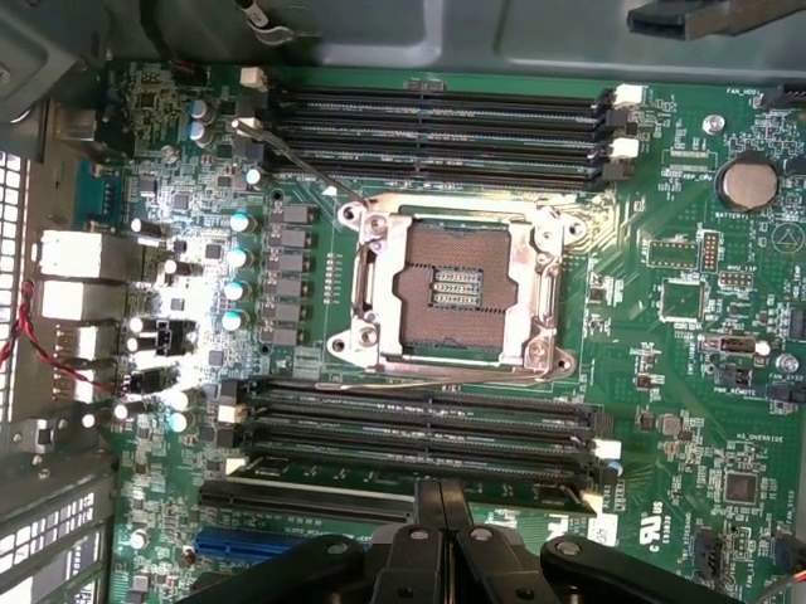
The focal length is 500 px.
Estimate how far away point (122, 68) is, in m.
0.22
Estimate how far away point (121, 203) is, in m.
0.22
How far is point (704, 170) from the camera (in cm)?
20.1
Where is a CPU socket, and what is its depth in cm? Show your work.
Pixel: (442, 283)
Endpoints: (354, 281), (557, 296)
Span in pixels = sqrt((557 - 354)^2 + (296 - 281)^2) = 204 px
Real span: about 8.3 cm
Distance from the camera = focal length * real span / span in pixels = 500 * 8.3 / 204 = 20.3 cm
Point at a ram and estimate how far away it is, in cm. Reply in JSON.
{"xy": [340, 475], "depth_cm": 19.6}
